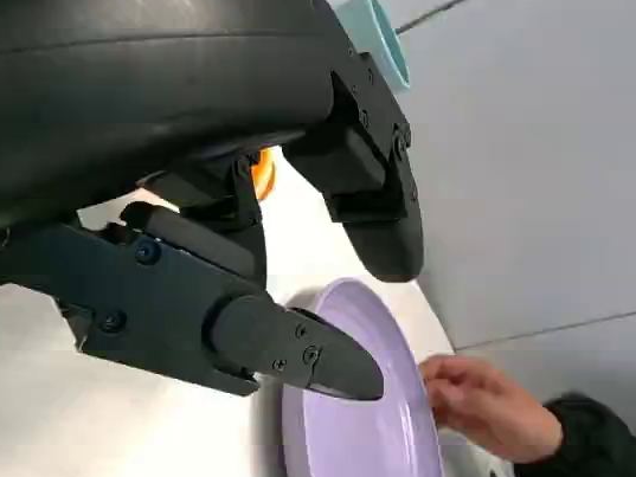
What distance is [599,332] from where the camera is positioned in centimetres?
49.0

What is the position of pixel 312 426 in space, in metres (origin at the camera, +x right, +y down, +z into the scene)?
(-0.003, 0.102, 0.253)

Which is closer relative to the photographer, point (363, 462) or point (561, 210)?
point (363, 462)

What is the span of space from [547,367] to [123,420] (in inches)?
19.58

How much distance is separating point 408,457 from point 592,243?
30.3 centimetres

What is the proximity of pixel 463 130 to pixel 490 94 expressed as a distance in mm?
46

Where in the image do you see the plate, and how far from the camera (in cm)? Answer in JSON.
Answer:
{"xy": [370, 450], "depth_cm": 30.5}

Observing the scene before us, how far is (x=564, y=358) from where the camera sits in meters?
0.514

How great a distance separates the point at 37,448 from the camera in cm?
13.9

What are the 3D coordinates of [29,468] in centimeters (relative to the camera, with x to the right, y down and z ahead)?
(-8.2, 6.6, 13.5)

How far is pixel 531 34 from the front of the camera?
452mm

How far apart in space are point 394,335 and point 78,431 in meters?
0.253

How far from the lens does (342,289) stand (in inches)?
12.22

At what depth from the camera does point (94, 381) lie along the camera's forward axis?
0.528ft

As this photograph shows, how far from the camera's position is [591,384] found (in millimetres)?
508

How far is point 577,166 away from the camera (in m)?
0.462

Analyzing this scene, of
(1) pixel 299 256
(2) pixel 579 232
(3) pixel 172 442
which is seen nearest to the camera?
(3) pixel 172 442

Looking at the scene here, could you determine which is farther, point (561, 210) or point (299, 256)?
point (561, 210)
